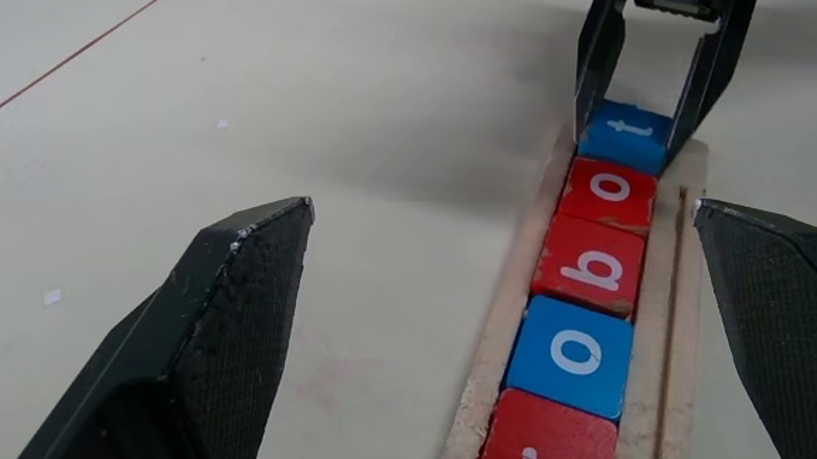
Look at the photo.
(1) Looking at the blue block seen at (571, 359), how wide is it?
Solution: The blue block seen at (571, 359): about 31 mm.
